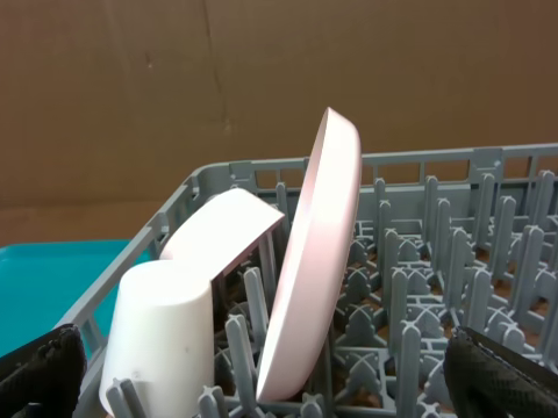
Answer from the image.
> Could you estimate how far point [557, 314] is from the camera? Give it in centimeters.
26 cm
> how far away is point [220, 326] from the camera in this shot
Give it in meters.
0.33 m
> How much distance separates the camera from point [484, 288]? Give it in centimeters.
26 cm
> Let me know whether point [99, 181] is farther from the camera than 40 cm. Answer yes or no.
yes
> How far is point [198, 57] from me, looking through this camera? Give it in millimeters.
542 mm
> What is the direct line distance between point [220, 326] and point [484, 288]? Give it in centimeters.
21 cm
